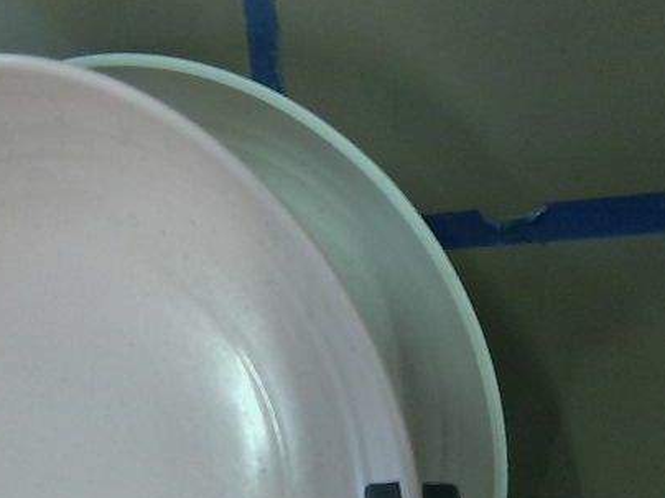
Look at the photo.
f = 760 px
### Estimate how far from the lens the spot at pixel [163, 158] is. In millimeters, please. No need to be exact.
166 mm.

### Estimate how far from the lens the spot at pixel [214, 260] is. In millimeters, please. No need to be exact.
173 mm.

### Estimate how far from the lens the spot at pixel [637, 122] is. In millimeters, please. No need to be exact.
185 mm.

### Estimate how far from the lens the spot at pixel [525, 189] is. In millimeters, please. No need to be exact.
195 mm.

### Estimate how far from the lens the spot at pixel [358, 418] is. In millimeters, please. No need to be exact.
163 mm.

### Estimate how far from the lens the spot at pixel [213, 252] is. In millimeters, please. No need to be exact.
172 mm.

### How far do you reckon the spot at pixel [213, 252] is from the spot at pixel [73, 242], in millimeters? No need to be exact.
38 mm.

